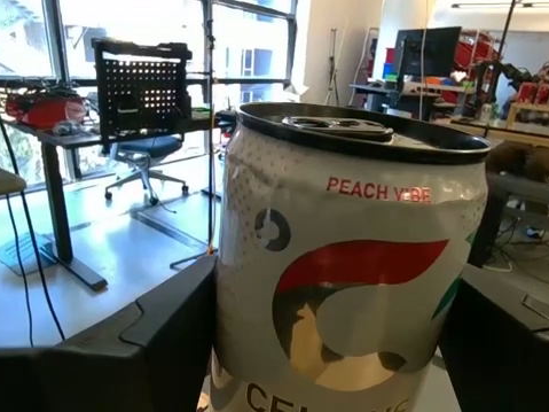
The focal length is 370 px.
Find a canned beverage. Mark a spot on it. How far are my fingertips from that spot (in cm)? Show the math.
Where the fingertips would meet: pixel (316, 273), depth ≈ 11.0 cm
Canned beverage: pixel (354, 184), depth ≈ 6.6 cm
Ahead = object depth − fingertip depth = 6.6 − 11.0 = -4.4 cm
Right of the fingertips ≈ 0.3 cm
Down from the fingertips ≈ -2.3 cm
Distance = √(ahead² + right² + down²) = √((-4.4)² + 0.3² + (-2.3)²) = 5.0 cm
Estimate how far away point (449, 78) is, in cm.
318.7
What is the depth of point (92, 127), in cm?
182.0
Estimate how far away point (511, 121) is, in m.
2.53
